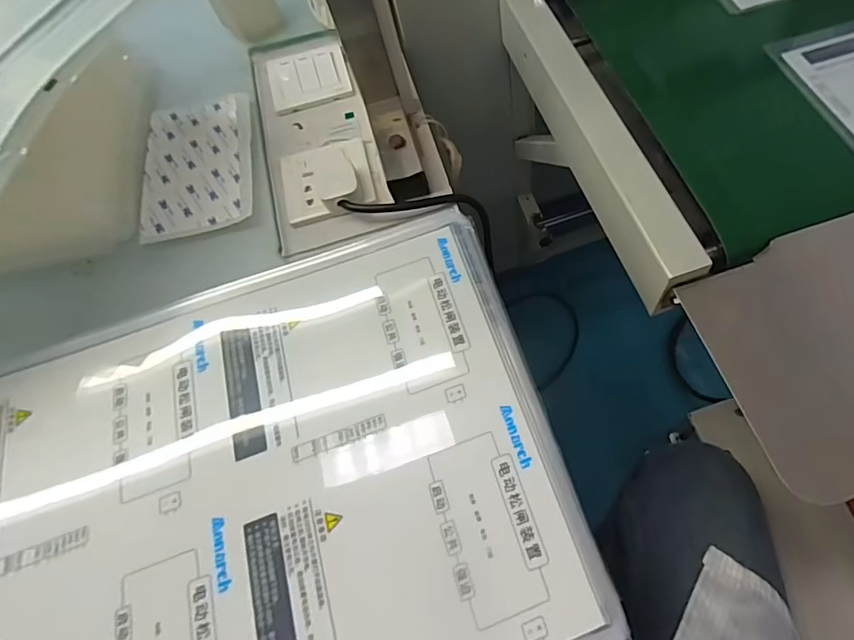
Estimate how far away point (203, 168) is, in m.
0.51
